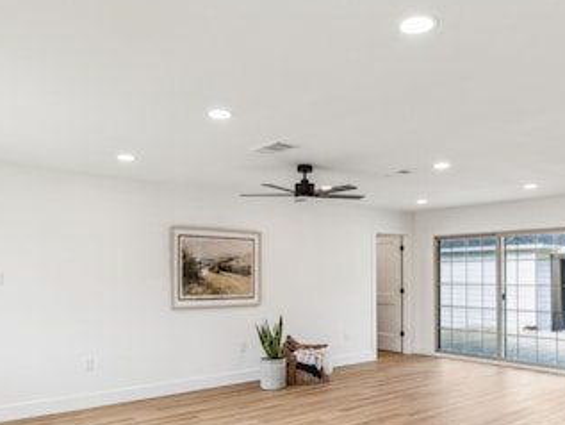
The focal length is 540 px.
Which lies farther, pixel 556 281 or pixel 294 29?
pixel 556 281

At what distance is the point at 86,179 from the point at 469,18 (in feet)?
14.5

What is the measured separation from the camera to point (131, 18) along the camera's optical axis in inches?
93.2

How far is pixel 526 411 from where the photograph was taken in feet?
16.3

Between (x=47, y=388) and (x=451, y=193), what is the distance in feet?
17.2

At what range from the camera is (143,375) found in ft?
19.1

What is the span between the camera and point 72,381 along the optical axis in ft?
17.6

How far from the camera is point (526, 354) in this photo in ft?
24.4

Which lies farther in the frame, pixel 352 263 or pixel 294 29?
pixel 352 263

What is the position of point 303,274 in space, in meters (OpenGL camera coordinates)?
(0.31, -0.87, -7.38)

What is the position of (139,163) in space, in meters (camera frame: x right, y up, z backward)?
(-1.33, 0.44, -5.20)

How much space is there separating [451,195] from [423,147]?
9.34 ft

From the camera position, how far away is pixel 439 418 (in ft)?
15.6

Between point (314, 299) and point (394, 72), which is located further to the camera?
point (314, 299)

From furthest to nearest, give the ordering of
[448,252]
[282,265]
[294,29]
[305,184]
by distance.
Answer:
[448,252] → [282,265] → [305,184] → [294,29]

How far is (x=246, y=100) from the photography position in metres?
3.39

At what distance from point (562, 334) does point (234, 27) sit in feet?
21.8

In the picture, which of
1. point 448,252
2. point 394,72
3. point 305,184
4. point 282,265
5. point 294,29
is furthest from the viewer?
point 448,252

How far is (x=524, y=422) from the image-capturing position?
459 cm

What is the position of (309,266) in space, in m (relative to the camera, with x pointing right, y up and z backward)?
(0.39, -0.78, -7.45)

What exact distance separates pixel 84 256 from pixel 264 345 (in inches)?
91.3

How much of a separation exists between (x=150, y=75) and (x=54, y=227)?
3015 mm

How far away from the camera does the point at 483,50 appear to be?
8.55ft
